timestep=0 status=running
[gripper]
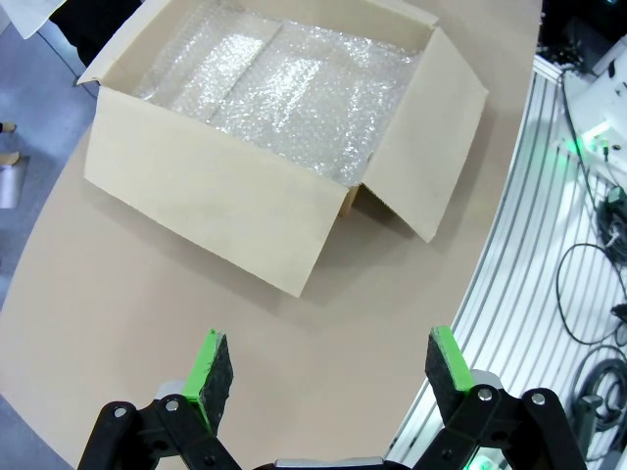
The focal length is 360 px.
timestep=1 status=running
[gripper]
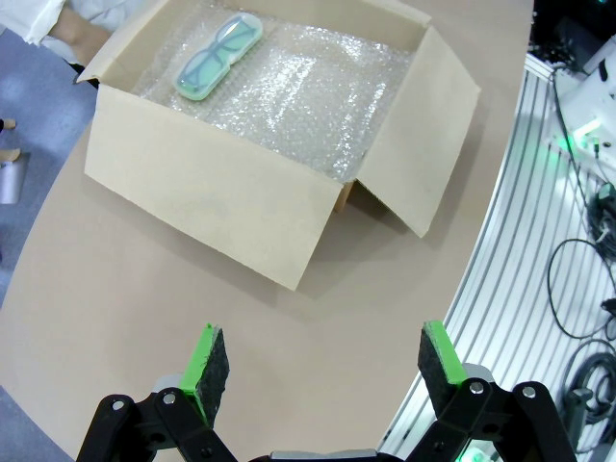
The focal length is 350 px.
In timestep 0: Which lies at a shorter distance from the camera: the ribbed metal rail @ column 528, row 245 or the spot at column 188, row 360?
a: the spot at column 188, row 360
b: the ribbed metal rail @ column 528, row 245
a
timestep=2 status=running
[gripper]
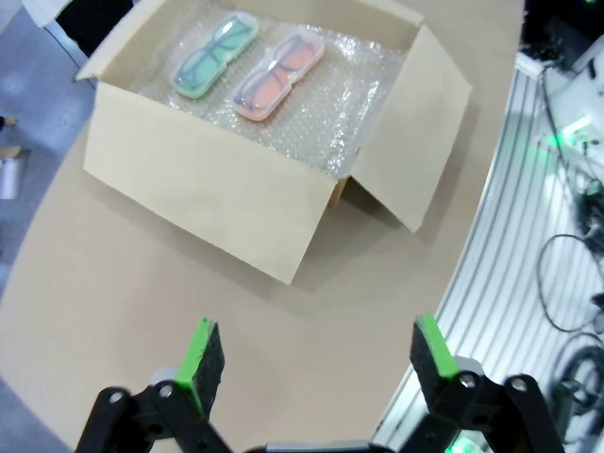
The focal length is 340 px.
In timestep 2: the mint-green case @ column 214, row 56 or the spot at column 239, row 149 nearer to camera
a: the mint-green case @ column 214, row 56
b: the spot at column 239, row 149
b
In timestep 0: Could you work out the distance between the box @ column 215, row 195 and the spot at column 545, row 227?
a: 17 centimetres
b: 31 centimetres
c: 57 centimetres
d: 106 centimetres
c
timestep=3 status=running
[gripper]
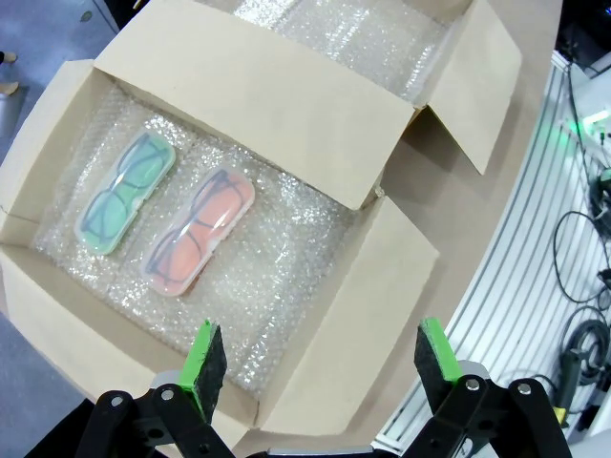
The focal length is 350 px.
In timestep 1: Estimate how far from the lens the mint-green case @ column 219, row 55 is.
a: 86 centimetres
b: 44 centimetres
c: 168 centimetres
b
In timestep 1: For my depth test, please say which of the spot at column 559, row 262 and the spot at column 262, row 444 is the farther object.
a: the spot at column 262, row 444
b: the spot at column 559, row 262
b
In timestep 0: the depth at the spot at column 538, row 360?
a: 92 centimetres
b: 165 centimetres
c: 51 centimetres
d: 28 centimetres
c
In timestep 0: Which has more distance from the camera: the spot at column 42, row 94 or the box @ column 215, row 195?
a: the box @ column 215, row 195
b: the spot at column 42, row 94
b
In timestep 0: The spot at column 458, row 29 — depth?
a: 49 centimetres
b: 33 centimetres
a
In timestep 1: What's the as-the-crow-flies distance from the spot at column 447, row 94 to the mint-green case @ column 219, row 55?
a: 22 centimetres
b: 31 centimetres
b
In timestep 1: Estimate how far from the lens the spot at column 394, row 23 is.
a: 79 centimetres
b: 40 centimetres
b
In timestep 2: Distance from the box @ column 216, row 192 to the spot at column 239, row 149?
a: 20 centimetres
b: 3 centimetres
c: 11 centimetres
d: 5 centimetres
d
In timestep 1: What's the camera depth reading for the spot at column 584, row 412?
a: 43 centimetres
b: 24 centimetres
a
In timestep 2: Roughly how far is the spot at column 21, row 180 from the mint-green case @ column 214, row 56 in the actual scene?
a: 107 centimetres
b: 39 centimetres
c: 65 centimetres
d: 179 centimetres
d
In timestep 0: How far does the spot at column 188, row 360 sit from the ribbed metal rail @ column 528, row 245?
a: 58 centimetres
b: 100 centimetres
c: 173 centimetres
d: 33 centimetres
a
